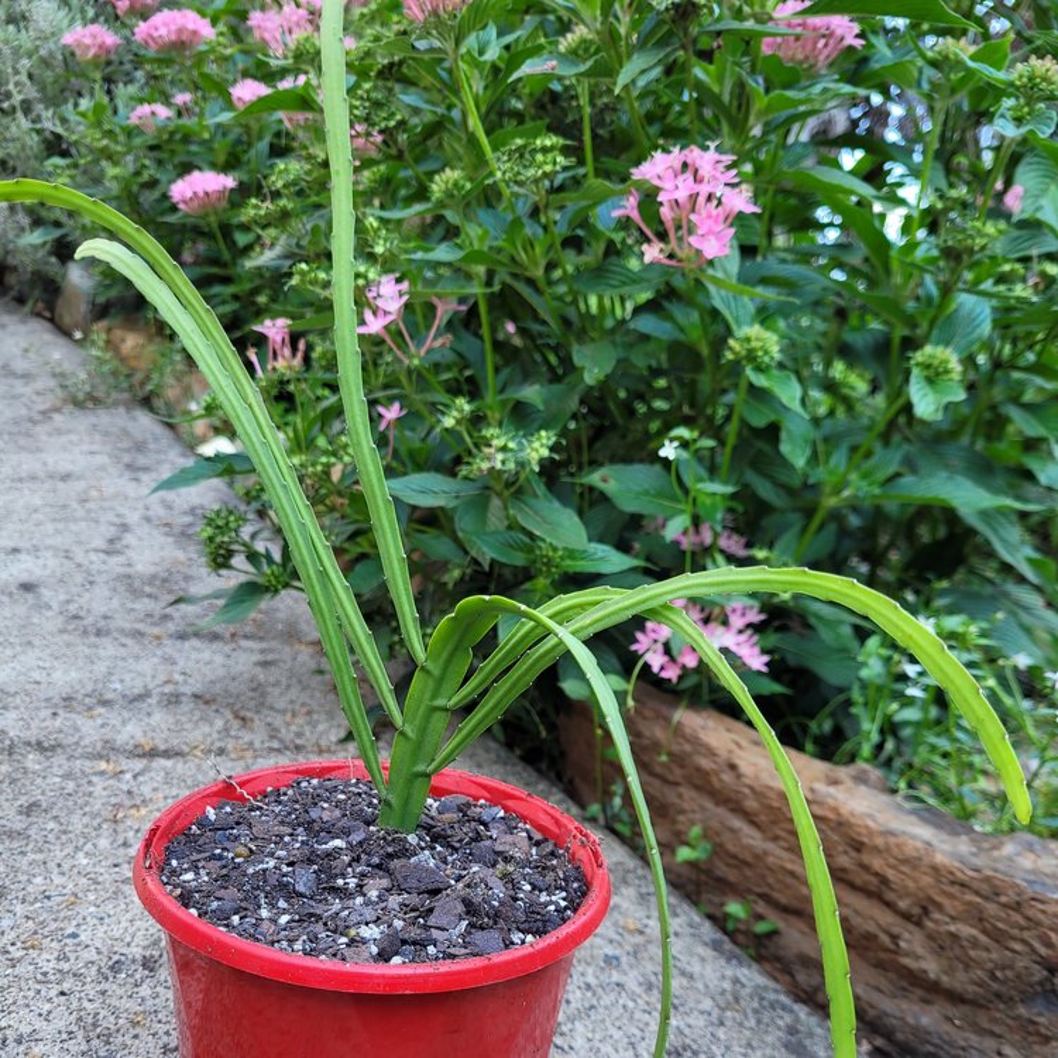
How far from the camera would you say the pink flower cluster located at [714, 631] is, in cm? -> 75.6 centimetres
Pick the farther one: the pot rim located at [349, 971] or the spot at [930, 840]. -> the spot at [930, 840]
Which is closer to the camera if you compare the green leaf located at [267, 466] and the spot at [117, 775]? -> the green leaf located at [267, 466]
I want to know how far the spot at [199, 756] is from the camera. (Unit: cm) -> 79.5 centimetres
